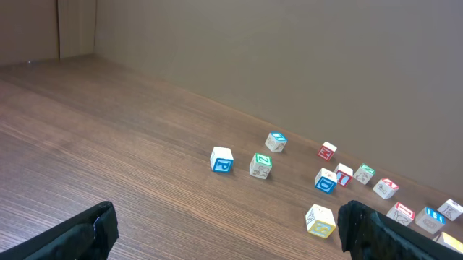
Determine whether the red-faced cube at [343, 172] or the small wooden cube at [320, 223] is closer to the gripper's fingertip.

My pick is the small wooden cube.

